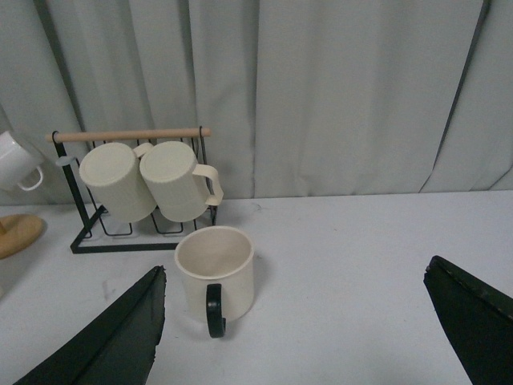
How wide does the cup at pixel 214,256 measure?
8.1 cm
how long the cup at pixel 214,256 is?
11.8 cm
